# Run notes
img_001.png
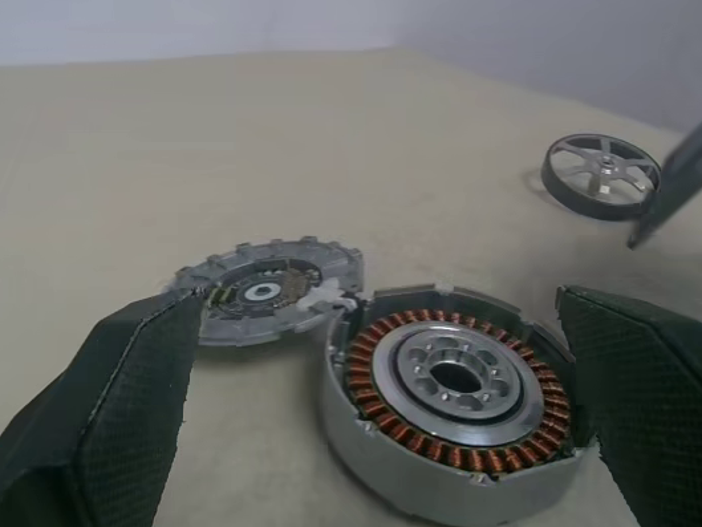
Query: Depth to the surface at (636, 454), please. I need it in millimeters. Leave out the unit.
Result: 78
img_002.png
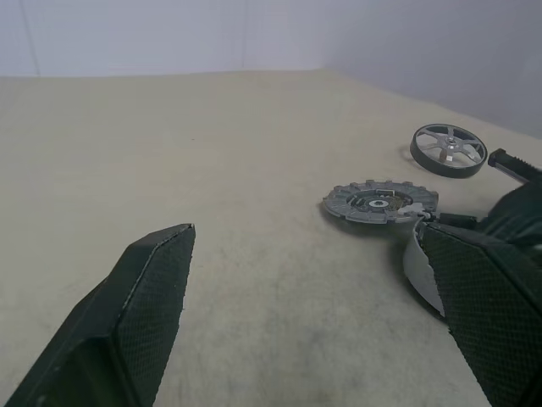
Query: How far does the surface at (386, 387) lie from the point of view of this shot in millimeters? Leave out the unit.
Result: 151
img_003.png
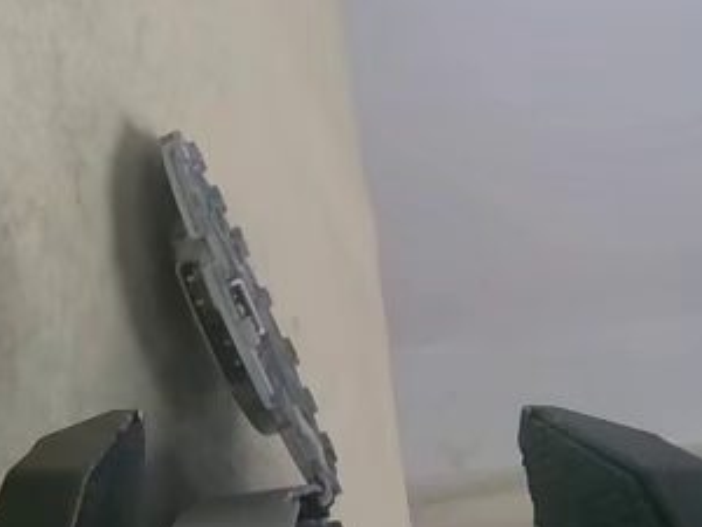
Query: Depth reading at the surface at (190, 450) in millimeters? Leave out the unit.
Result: 195
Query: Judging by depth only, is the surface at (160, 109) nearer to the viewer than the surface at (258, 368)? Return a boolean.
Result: false
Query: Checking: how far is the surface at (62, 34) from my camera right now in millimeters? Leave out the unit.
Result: 166
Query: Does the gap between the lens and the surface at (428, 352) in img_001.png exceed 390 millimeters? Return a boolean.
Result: false
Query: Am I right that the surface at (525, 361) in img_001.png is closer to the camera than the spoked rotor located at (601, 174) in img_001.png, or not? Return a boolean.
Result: true
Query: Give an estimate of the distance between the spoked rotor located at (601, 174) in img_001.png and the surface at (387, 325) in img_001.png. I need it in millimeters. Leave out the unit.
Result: 248
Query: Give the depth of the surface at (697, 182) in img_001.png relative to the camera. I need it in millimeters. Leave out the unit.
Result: 207
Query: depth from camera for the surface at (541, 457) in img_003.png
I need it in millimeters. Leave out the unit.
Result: 102
